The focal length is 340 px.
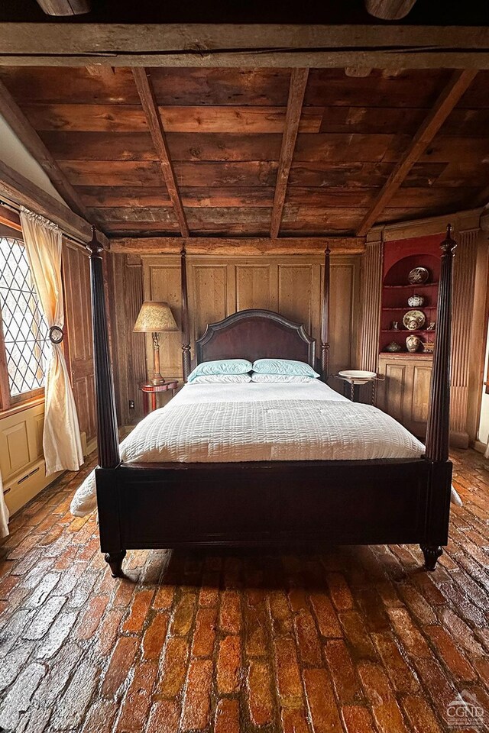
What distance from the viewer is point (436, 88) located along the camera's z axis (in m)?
2.47

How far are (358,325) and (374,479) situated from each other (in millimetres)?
2957

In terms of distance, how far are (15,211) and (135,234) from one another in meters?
1.68

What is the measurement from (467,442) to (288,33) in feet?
12.9

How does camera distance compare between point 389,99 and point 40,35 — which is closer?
point 40,35

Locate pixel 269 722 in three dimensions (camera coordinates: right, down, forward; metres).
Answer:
(0.09, 1.23, 1.18)

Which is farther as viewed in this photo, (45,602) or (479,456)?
(479,456)

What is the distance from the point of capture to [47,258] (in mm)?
2926

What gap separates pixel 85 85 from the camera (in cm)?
245

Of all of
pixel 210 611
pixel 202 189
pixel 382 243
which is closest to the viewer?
pixel 210 611

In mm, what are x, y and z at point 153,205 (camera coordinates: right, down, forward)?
(-984, -1742, 3701)

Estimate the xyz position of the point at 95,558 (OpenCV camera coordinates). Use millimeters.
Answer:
(-905, 1164, 2080)

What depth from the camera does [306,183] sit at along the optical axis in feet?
11.2

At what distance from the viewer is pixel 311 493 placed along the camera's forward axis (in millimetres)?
1845

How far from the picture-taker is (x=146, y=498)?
1.82 metres

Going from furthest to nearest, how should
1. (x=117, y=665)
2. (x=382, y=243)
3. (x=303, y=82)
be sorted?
(x=382, y=243) → (x=303, y=82) → (x=117, y=665)

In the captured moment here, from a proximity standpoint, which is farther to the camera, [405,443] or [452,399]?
[452,399]

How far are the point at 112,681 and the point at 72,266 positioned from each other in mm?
3386

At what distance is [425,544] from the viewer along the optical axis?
1897mm

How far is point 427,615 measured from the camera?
1635 mm

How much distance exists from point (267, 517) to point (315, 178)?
122 inches

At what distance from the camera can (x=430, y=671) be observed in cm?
137

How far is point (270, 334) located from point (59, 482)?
270 centimetres
